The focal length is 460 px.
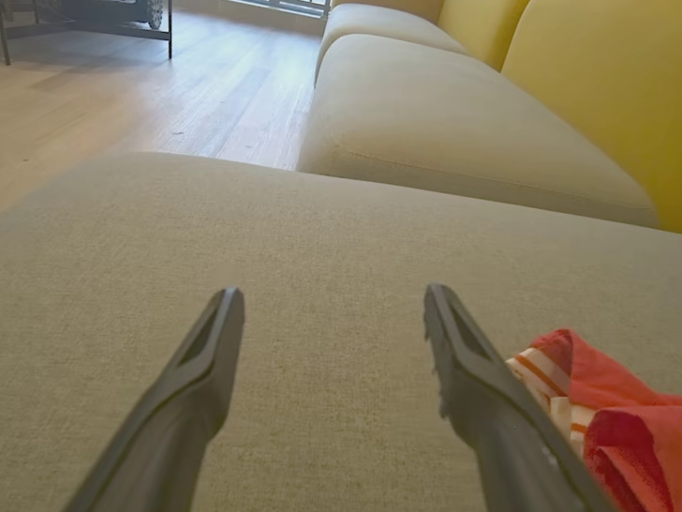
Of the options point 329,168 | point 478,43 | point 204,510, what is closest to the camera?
point 204,510

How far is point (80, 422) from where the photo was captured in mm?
199

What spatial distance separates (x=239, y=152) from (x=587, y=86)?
0.963 m

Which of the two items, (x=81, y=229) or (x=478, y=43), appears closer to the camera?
(x=81, y=229)

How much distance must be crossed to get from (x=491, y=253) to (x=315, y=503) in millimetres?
255

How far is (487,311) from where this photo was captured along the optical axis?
1.011 feet

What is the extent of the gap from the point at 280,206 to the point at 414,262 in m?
0.126

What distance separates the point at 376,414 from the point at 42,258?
23.5cm

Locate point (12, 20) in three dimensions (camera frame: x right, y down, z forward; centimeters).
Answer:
(-165.4, -119.1, 222.3)

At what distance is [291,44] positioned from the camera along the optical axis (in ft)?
9.865

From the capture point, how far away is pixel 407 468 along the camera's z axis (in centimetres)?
20.9

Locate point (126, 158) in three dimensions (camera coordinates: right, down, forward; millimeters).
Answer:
(-216, -98, 457)

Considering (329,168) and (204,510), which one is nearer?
(204,510)

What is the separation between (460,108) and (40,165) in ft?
3.368

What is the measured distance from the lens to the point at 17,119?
1.324 m

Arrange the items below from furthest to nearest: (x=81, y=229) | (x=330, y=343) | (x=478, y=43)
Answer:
(x=478, y=43)
(x=81, y=229)
(x=330, y=343)

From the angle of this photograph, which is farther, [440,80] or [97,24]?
[97,24]

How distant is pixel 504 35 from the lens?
163.6 cm

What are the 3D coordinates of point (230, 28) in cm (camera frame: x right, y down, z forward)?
(-74.7, -154.9, 309.8)

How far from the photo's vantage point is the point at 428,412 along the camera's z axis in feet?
0.768

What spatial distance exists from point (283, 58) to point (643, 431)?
2.760m

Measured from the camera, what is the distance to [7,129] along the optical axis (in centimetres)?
126.0

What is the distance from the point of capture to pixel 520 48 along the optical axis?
1.481m
